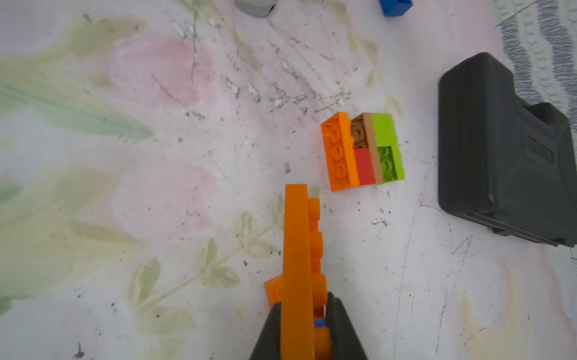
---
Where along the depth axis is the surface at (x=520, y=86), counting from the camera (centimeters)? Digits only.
44.9
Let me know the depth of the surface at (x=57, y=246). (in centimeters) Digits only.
15.5
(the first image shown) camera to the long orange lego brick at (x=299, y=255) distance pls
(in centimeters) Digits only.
9.0
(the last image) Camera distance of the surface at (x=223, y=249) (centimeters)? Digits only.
19.0
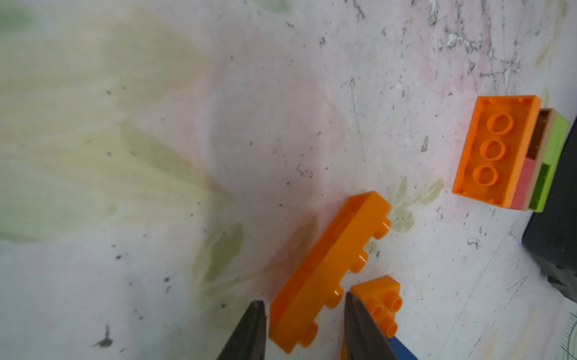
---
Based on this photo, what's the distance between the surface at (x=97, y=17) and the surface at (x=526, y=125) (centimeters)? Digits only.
20.3
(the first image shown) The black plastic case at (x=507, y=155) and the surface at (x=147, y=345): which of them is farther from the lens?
black plastic case at (x=507, y=155)
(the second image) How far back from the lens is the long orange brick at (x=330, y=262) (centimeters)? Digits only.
9.5
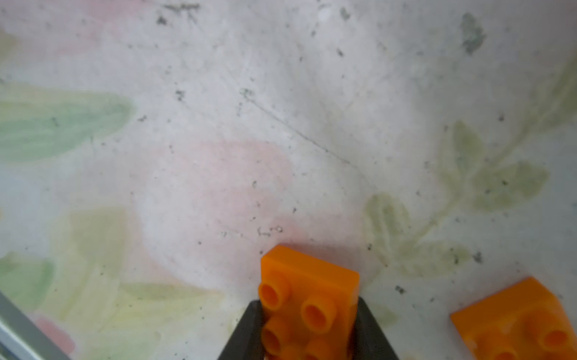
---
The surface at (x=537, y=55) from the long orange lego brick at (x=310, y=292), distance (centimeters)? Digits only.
9.1
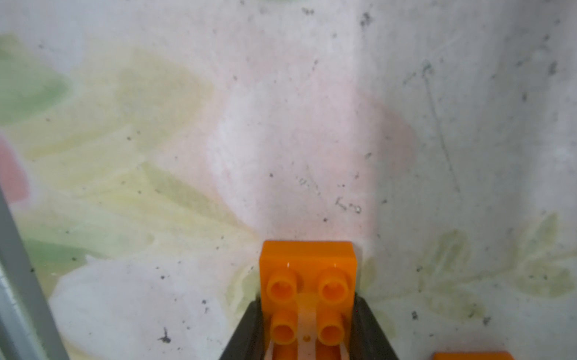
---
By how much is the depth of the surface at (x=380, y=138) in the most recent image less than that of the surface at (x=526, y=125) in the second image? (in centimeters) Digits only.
6.0
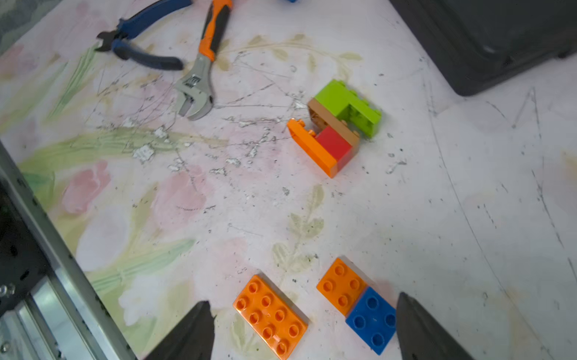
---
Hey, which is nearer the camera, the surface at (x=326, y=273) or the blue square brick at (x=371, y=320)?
blue square brick at (x=371, y=320)
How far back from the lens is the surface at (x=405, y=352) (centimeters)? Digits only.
8.8
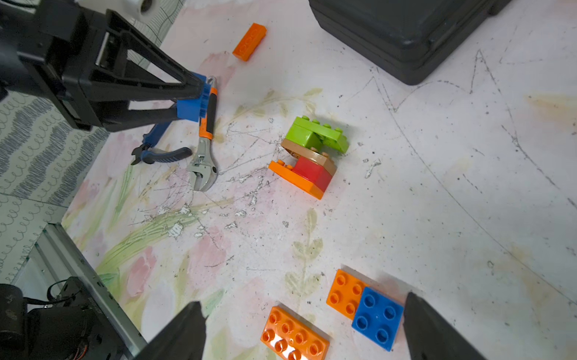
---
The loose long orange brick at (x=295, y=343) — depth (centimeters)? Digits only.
23.6
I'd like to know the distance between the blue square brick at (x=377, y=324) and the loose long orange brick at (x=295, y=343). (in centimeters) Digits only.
8.6
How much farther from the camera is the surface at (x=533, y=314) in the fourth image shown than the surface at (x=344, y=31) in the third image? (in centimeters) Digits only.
2.4
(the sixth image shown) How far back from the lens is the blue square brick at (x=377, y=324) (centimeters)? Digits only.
19.1
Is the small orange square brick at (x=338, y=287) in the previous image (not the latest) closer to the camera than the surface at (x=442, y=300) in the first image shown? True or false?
true
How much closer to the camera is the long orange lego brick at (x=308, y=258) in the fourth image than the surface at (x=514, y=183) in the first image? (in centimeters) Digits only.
17.6
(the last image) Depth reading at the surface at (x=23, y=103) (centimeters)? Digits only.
49.6
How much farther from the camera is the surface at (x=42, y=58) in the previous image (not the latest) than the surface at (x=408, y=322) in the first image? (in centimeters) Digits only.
15.0
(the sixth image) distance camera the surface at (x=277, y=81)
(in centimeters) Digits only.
37.4
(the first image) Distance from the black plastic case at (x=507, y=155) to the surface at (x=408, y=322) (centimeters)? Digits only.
20.1
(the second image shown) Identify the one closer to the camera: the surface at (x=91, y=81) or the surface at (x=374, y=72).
surface at (x=91, y=81)
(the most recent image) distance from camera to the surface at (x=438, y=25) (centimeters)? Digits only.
21.0
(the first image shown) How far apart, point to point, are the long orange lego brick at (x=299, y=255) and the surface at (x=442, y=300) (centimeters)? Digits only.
27.1
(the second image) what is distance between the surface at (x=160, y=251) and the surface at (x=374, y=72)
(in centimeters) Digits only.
11.6
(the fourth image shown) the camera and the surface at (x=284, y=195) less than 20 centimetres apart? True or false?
true
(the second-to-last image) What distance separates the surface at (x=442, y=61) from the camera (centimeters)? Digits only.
24.4
